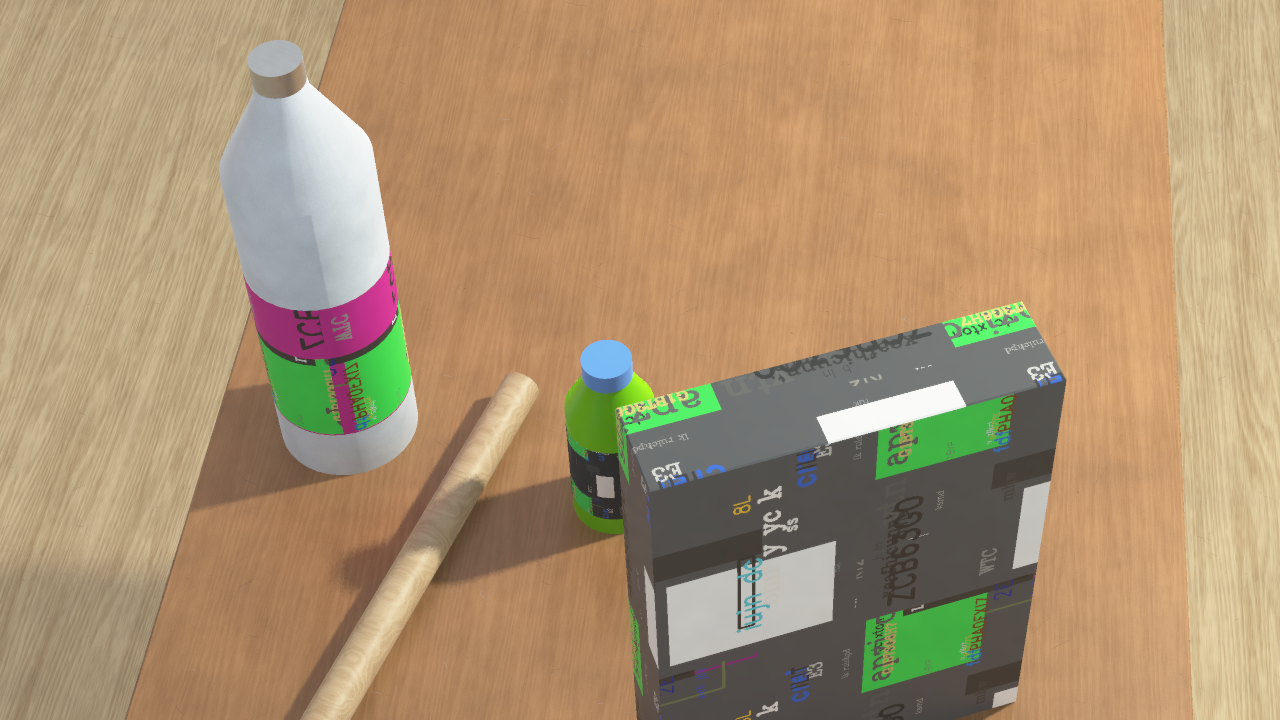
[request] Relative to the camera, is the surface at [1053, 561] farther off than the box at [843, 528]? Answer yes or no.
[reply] Yes.
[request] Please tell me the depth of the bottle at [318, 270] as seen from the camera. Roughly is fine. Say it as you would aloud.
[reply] Four feet.
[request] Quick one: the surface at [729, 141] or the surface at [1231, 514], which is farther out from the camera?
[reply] The surface at [1231, 514].
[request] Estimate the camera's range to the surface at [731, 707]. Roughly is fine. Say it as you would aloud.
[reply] Four feet.
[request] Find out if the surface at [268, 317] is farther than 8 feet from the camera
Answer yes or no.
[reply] No.
